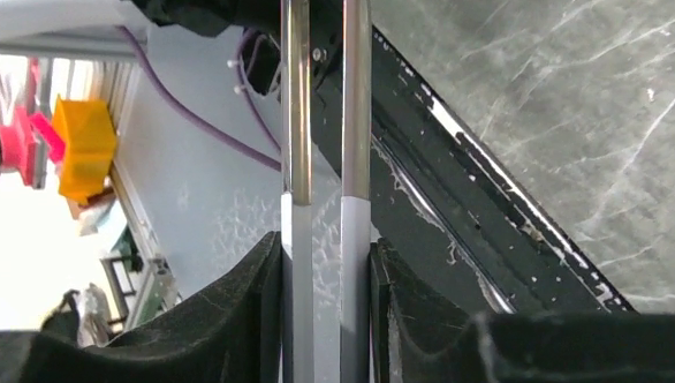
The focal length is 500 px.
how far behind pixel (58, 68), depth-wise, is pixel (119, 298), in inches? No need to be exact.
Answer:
48 inches
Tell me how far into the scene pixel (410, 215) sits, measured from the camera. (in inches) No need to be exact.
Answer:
15 inches
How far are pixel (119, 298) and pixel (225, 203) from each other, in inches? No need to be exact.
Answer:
79 inches
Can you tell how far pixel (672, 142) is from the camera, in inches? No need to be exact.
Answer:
10 inches
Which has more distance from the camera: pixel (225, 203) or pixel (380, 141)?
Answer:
pixel (225, 203)
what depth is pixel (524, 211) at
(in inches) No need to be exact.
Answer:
13 inches
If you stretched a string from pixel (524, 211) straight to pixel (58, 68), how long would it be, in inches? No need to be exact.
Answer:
44 inches
